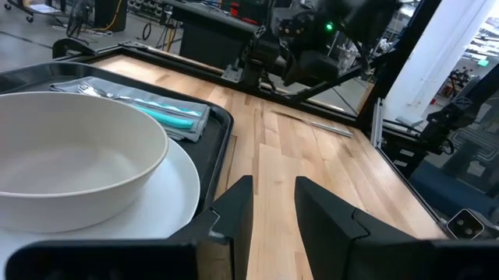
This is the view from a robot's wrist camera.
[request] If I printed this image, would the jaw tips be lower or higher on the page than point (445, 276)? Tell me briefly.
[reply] The jaw tips are higher in the image.
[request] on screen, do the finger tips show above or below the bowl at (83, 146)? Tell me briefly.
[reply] In the shot, the finger tips are below the bowl at (83, 146).
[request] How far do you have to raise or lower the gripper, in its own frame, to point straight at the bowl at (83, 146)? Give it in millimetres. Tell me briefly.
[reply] Move 51 mm down.
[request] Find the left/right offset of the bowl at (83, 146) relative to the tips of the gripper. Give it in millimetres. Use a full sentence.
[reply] Centering the tool tip on the bowl at (83, 146) calls for a sideways translation of 211 mm left.
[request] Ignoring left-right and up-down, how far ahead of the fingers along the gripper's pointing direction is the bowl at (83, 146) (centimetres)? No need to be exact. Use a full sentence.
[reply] The axial distance from the jaws to the bowl at (83, 146) is 18 cm.
